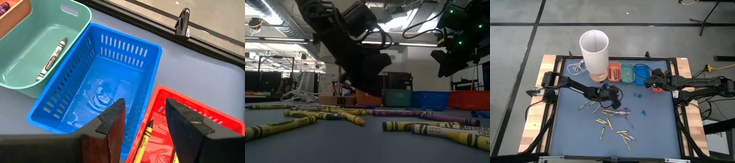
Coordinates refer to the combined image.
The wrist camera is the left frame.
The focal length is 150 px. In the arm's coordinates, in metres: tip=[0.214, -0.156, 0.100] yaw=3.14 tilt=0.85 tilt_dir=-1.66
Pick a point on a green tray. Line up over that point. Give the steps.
Green tray: pixel (42, 54)
Where the gripper would land: (137, 122)
Error right in the picture ≈ -0.149 m
Error up in the picture ≈ 0.117 m
Picture right, in the arm's axes = (cos(yaw), sin(yaw)) = (cos(3.14), sin(3.14)) = (-1.000, 0.002)
Picture up, in the arm's axes = (-sin(yaw), cos(yaw)) = (-0.002, -1.000)
Move = error right × picture right + error up × picture up = -0.149 × (-1.000, 0.002) + 0.117 × (-0.002, -1.000) = (0.149, -0.117) m
New position = tip + move = (0.214, -0.156) + (0.149, -0.117) = (0.363, -0.273) m
Length of the move = √(0.149² + (-0.117)²) = 0.189 m
Lined up to begin with (within 0.02 m)? 0.189 ≥ 0.02, so no
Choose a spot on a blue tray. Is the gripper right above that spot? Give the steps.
Blue tray: pixel (97, 86)
Where the gripper would land: (137, 122)
Error right in the picture ≈ -0.055 m
Error up in the picture ≈ 0.066 m
Picture right, in the arm's axes = (cos(yaw), sin(yaw)) = (cos(3.14), sin(3.14)) = (-1.000, 0.002)
Picture up, in the arm's axes = (-sin(yaw), cos(yaw)) = (-0.002, -1.000)
Move = error right × picture right + error up × picture up = -0.055 × (-1.000, 0.002) + 0.066 × (-0.002, -1.000) = (0.055, -0.066) m
New position = tip + move = (0.214, -0.156) + (0.055, -0.066) = (0.269, -0.222) m
Length of the move = √(0.055² + (-0.066)²) = 0.086 m
Lined up (within 0.02 m)? 0.086 ≥ 0.02, so no
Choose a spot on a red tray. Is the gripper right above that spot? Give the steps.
Red tray: pixel (160, 139)
Where the gripper would land: (137, 122)
Error right in the picture ≈ 0.038 m
Error up in the picture ≈ -0.011 m
Picture right, in the arm's axes = (cos(yaw), sin(yaw)) = (cos(3.14), sin(3.14)) = (-1.000, 0.002)
Picture up, in the arm's axes = (-sin(yaw), cos(yaw)) = (-0.002, -1.000)
Move = error right × picture right + error up × picture up = 0.038 × (-1.000, 0.002) + (-0.011) × (-0.002, -1.000) = (-0.038, 0.011) m
New position = tip + move = (0.214, -0.156) + (-0.038, 0.011) = (0.176, -0.145) m
Length of the move = √((-0.038)² + 0.011²) = 0.040 m
Lined up (within 0.02 m)? 0.040 ≥ 0.02, so no
